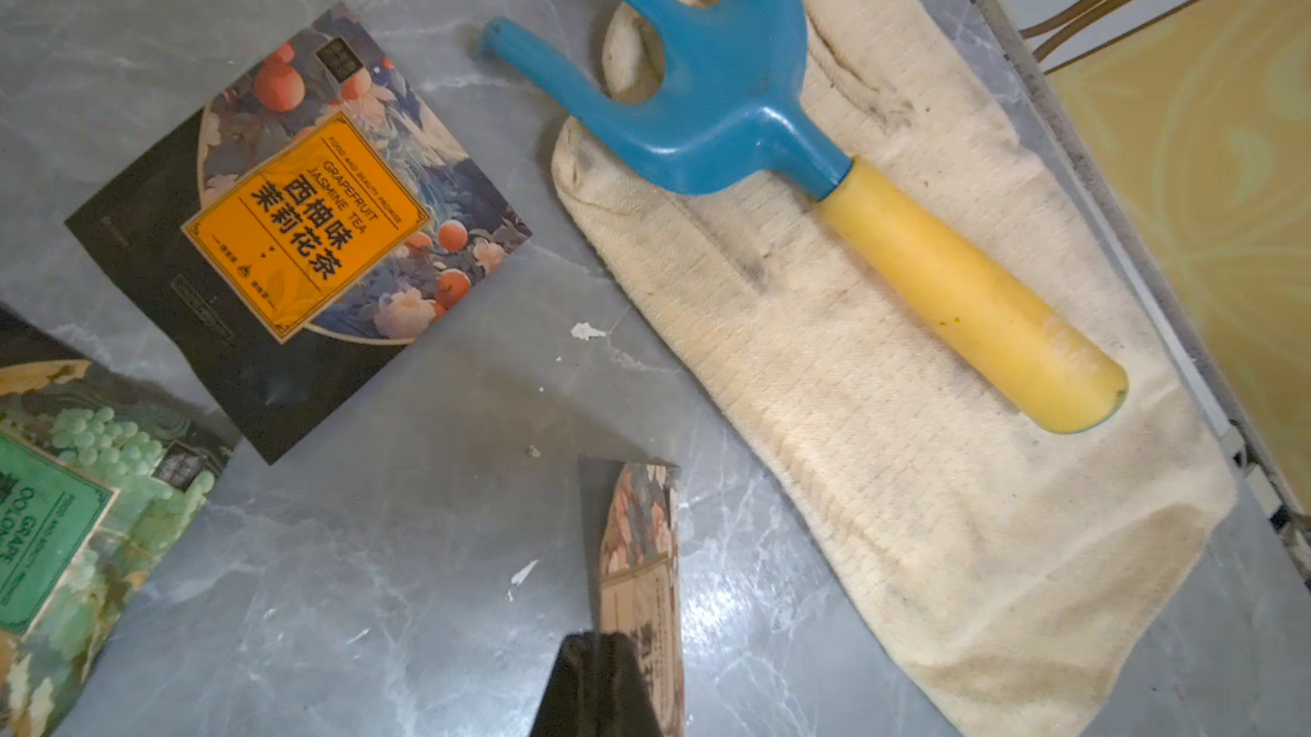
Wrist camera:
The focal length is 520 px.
Which side edge of the frame is the yellow handle farthest from: left or right?
=> left
If someone blew on the yellow handle from the side facing away from the middle of the photo, which way would it drift in the image, left or right?
=> left
